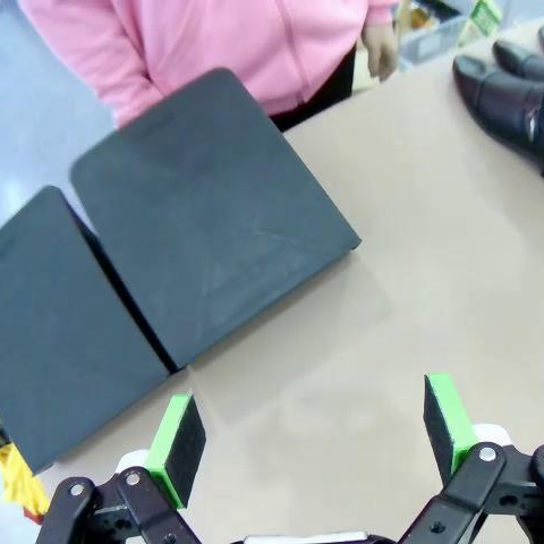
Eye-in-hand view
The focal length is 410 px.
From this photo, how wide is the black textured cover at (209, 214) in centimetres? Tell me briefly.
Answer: I'd estimate 21.3 centimetres.
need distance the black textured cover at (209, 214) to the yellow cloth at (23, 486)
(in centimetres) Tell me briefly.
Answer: 88.8 centimetres or so.
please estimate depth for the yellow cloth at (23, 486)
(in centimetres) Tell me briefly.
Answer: Estimated at 73.7 centimetres.
